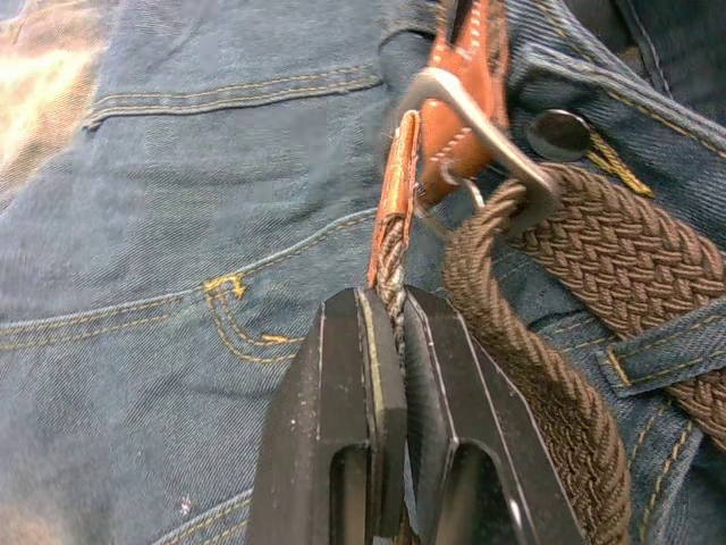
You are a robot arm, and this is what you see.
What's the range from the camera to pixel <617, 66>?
around 9.6 cm
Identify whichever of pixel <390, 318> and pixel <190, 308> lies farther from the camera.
pixel <190, 308>
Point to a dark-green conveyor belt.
dark-green conveyor belt not found
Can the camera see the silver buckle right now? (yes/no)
yes
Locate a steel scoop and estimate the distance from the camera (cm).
no steel scoop in this image
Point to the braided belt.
<590, 256>
